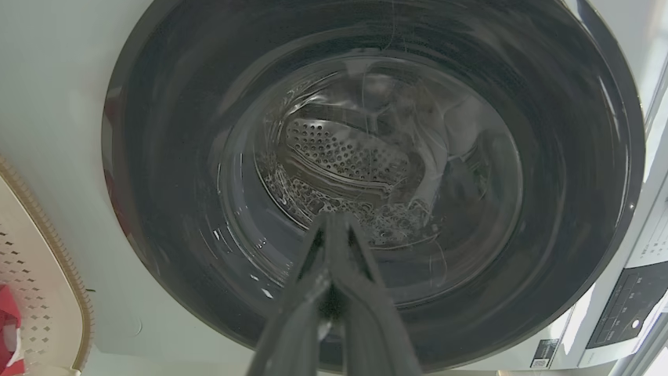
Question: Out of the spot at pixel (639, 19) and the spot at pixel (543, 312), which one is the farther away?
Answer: the spot at pixel (543, 312)

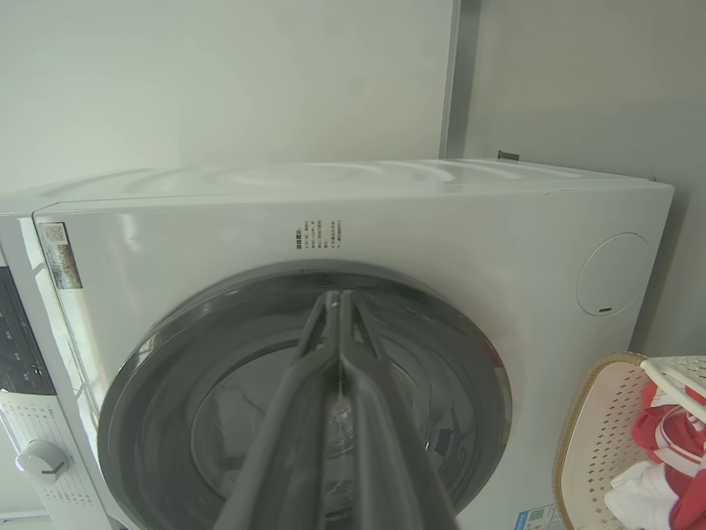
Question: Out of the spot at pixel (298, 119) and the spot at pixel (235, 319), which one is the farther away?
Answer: the spot at pixel (298, 119)

